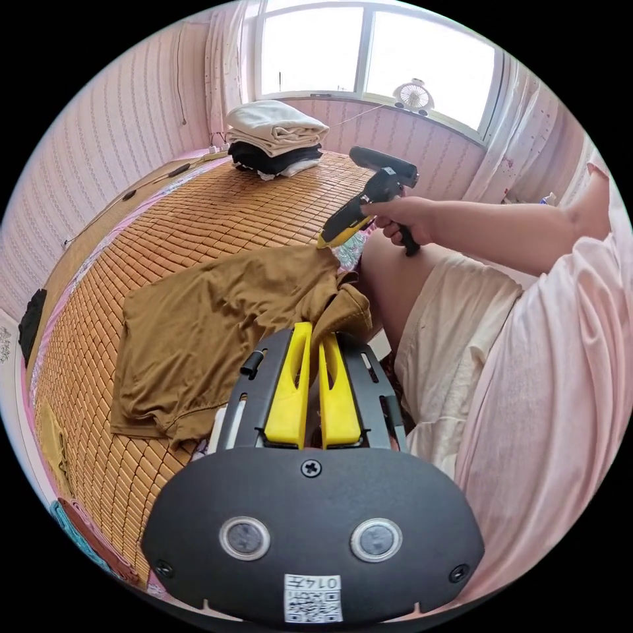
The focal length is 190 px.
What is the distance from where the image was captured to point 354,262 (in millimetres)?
389

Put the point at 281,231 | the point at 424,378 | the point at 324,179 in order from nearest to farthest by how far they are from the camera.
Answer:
1. the point at 424,378
2. the point at 281,231
3. the point at 324,179

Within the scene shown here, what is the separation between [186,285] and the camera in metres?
0.279

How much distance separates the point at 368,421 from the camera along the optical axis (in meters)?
0.063

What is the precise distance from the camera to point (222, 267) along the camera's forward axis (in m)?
0.298

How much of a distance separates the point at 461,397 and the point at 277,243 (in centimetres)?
38.8

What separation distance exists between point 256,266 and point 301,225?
17.1 centimetres

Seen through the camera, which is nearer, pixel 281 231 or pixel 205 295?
pixel 205 295

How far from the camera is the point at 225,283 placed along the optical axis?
286 mm

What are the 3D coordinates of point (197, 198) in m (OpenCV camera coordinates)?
(-0.430, -0.436, 0.478)

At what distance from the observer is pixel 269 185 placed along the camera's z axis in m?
0.500

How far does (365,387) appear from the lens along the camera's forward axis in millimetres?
76

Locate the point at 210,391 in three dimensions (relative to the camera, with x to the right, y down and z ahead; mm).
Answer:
(-153, 96, 222)

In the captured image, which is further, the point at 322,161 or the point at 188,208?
the point at 322,161

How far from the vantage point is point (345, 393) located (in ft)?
0.243

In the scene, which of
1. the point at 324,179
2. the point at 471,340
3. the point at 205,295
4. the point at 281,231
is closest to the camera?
the point at 471,340

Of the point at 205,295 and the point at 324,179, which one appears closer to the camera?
the point at 205,295

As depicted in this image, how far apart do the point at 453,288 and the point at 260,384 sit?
219 mm

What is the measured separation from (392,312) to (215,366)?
0.879 feet

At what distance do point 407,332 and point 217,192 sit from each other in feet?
2.324

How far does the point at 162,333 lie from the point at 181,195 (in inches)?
25.52

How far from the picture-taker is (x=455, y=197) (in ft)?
3.102

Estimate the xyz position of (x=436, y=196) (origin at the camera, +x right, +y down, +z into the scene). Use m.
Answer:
(0.857, -0.929, 1.016)
